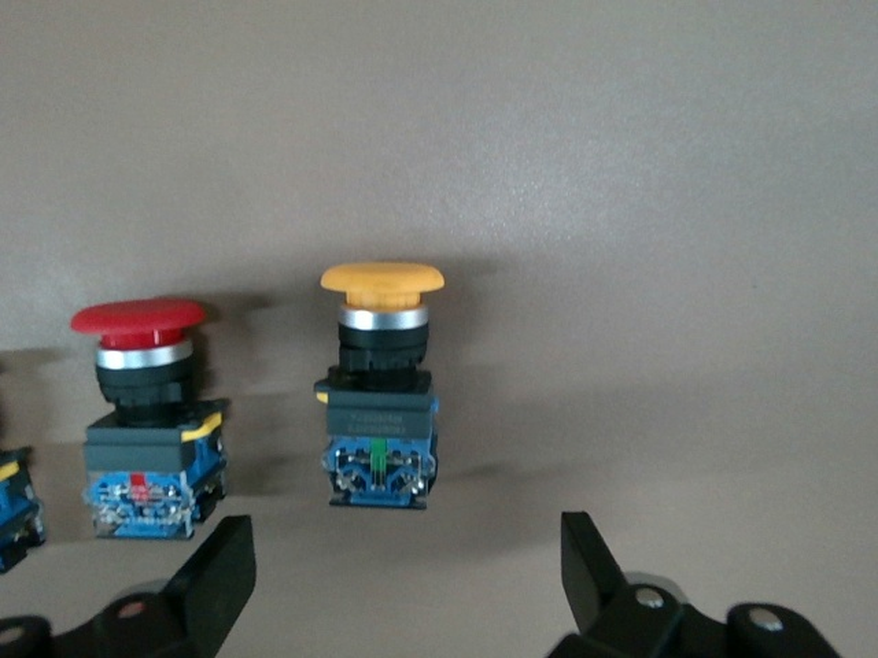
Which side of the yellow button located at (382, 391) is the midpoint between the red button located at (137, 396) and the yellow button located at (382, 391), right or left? left
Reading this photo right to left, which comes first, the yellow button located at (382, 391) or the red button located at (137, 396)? the yellow button
